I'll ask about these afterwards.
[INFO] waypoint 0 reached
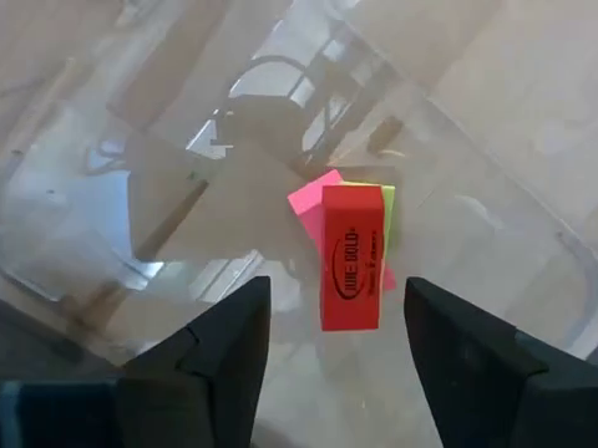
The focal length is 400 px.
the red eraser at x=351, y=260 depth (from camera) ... 13 cm
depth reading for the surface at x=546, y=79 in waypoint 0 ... 16 cm
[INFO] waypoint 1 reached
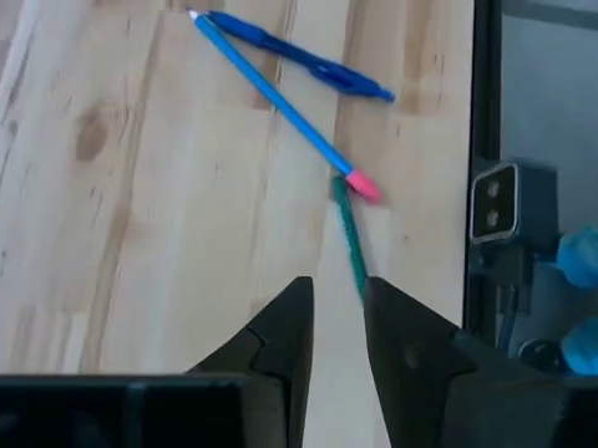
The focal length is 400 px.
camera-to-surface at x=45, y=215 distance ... 25 cm
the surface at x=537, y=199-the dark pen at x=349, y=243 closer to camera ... The surface at x=537, y=199
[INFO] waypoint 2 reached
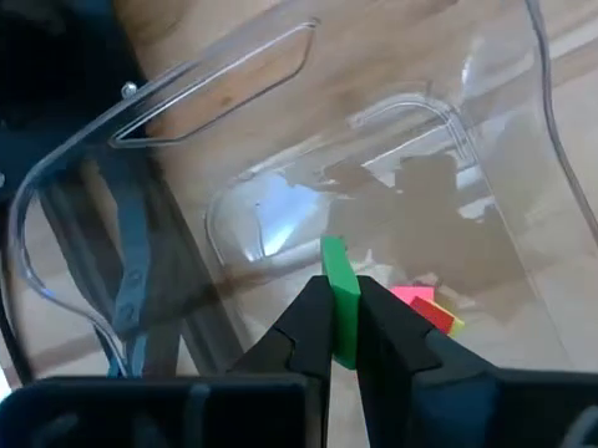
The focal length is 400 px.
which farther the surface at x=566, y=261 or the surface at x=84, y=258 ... The surface at x=84, y=258
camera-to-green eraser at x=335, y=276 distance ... 10 cm
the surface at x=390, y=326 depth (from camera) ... 7 cm
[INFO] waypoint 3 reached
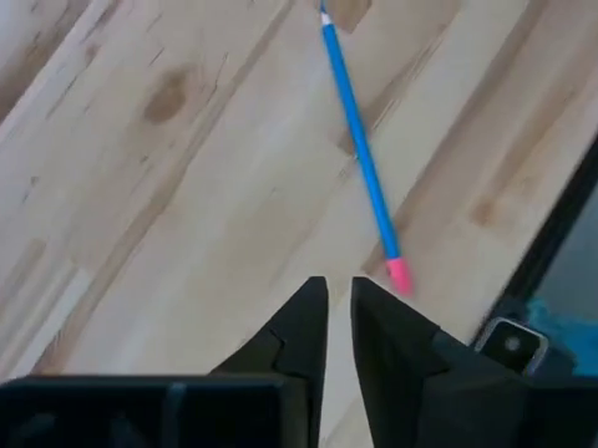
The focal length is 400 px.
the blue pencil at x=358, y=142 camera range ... 25 cm
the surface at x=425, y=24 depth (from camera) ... 26 cm
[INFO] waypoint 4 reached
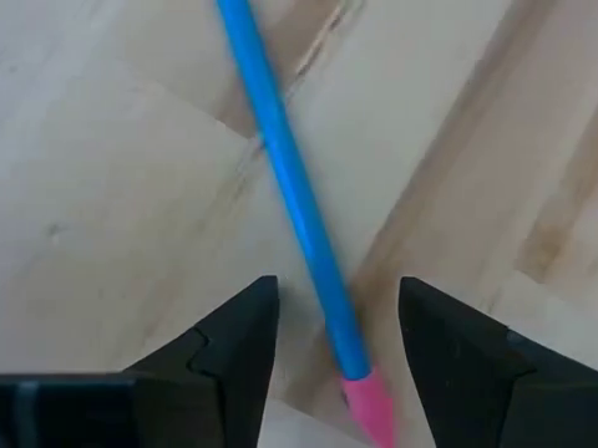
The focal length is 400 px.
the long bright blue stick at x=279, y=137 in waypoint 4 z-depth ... 10 cm
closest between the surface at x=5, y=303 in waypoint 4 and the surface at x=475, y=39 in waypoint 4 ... The surface at x=5, y=303 in waypoint 4
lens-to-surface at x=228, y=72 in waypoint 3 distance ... 24 cm
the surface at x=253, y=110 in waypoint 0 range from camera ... 15 cm
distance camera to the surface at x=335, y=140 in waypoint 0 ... 15 cm
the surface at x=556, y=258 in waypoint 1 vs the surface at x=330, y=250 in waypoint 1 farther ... The surface at x=330, y=250 in waypoint 1
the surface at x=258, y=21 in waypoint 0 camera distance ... 14 cm
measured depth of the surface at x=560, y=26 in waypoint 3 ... 27 cm
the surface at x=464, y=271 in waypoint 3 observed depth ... 27 cm
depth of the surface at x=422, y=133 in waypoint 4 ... 11 cm
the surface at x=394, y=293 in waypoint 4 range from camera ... 11 cm
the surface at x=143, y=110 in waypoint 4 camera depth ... 10 cm
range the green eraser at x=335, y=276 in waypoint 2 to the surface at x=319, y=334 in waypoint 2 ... 3 cm
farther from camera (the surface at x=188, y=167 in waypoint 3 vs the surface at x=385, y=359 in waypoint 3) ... The surface at x=188, y=167 in waypoint 3
